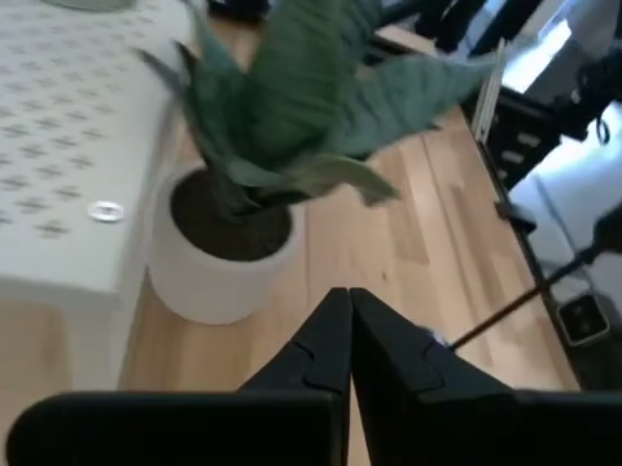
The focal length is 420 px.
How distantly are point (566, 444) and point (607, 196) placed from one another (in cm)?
332.9

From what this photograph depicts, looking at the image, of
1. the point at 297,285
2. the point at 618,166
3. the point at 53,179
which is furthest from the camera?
the point at 618,166

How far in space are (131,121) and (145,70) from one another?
1.88 inches

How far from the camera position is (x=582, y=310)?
0.422m

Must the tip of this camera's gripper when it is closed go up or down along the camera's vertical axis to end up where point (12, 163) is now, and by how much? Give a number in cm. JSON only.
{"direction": "up", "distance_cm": 4.5}

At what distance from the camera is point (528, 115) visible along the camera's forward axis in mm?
750

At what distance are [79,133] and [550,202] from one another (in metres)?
2.700

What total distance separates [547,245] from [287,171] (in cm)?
229.2

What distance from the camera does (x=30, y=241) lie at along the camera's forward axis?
0.429 feet

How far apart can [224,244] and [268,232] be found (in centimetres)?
3.4

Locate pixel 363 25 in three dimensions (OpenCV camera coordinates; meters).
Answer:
(0.029, -0.116, 0.235)

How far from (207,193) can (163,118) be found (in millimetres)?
98

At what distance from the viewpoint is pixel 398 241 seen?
17.46 inches

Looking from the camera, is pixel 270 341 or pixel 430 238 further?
pixel 430 238

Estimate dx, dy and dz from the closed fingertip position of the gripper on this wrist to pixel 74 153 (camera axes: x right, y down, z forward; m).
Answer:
(-0.101, -0.051, 0.050)

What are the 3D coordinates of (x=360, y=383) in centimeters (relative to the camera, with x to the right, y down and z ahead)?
(1.1, 3.2, 8.8)

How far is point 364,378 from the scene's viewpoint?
0.086 metres

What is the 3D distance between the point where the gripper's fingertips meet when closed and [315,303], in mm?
253

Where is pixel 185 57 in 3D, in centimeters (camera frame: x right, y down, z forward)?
(-6.1, -8.5, 20.4)

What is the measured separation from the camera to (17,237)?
0.130 m

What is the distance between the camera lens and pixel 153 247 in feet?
0.925

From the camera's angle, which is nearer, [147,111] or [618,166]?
[147,111]

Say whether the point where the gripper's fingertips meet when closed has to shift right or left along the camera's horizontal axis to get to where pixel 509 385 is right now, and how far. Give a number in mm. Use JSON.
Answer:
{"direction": "right", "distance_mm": 173}

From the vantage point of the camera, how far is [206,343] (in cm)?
30.0

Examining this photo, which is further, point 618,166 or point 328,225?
point 618,166

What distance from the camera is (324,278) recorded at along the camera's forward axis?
37.8 cm

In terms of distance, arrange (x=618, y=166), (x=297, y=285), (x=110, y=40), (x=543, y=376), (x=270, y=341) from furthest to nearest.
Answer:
1. (x=618, y=166)
2. (x=543, y=376)
3. (x=297, y=285)
4. (x=270, y=341)
5. (x=110, y=40)
